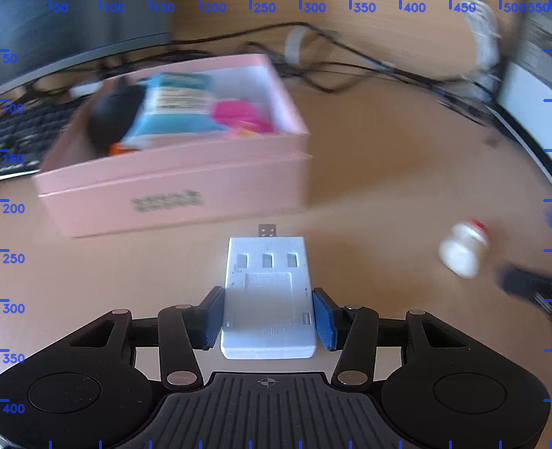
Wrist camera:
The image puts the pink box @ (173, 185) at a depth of 7.5 inches.
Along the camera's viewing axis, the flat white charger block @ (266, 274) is 5.7 inches out.
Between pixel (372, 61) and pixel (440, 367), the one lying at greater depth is pixel (372, 61).
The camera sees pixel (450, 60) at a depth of 15.3 inches.
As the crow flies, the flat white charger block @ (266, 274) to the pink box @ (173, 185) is 3.7 inches.
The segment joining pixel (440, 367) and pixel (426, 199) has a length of 8.5 inches.
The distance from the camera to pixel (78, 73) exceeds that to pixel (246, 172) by 8.0 inches.
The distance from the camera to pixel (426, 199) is 9.6 inches.
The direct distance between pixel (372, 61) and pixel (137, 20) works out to 13.7 inches.
